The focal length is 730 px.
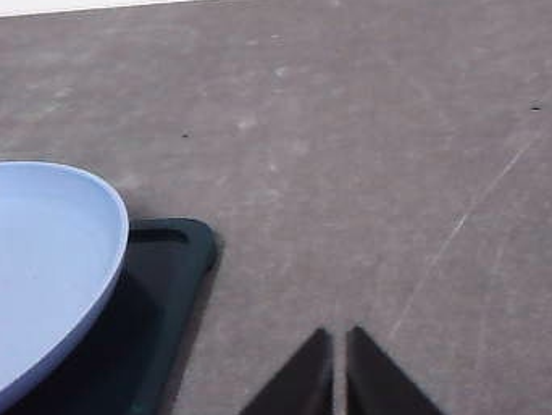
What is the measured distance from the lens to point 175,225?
1.228 feet

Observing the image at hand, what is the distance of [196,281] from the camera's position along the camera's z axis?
1.101ft

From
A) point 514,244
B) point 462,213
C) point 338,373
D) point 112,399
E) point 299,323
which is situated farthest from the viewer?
point 462,213

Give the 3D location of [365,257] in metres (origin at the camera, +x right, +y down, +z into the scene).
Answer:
(0.042, 0.024, 0.344)

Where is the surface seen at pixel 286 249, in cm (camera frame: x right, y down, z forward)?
(0.5, 2.1, 35.9)

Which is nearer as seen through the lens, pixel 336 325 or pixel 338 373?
pixel 338 373

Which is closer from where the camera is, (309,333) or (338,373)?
(338,373)

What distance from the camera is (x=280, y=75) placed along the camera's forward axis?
536mm

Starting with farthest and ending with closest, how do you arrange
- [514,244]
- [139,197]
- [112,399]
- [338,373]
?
[139,197]
[514,244]
[112,399]
[338,373]

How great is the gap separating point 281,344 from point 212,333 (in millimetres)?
32

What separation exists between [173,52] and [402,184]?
284mm

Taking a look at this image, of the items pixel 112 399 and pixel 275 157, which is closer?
pixel 112 399

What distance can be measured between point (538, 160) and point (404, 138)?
0.08 m

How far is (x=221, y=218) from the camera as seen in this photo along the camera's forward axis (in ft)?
1.28

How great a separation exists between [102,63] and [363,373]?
537 mm

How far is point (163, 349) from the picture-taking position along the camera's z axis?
30.5 centimetres

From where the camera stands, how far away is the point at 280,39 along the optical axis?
59.8 centimetres

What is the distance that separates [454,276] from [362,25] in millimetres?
335

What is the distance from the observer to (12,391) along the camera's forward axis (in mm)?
263

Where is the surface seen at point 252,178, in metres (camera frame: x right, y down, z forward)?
(-0.013, -0.017, 0.418)

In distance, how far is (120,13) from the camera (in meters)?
0.70

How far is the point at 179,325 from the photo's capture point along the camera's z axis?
1.030 ft

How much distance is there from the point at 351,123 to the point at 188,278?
0.17 m
